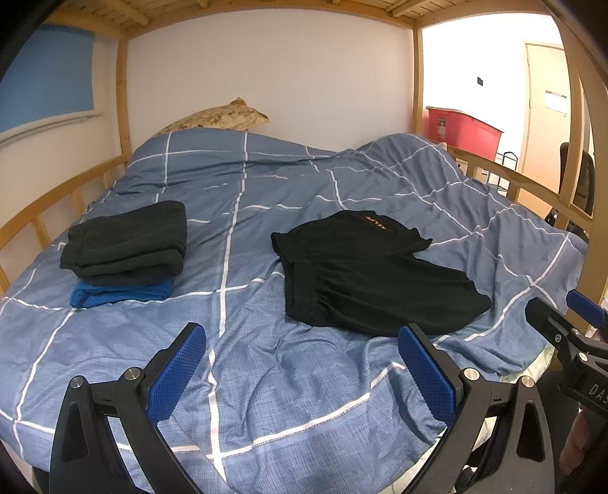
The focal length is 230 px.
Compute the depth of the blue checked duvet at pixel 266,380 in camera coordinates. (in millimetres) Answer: 228 millimeters.
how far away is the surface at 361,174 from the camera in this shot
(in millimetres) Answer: 861 millimeters.
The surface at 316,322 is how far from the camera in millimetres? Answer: 312 millimeters.
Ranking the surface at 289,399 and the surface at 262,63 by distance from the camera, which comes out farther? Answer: The surface at 262,63.
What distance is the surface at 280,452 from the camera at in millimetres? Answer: 159 millimeters.
